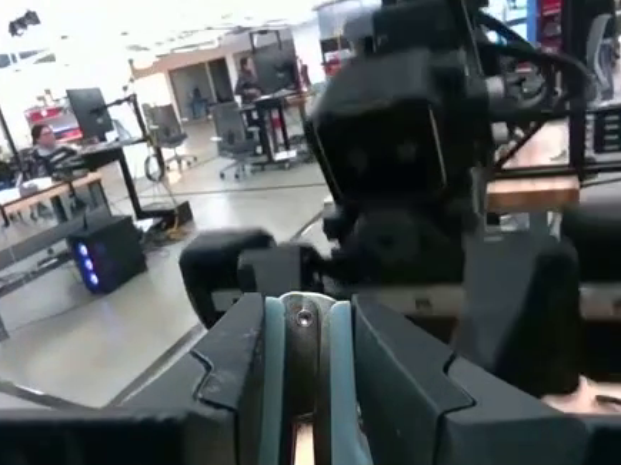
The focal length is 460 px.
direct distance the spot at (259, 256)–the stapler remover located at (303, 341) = 0.09 m.
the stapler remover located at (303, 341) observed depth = 0.10 m.
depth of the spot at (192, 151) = 4.90 m.
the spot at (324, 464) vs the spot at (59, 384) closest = The spot at (324, 464).
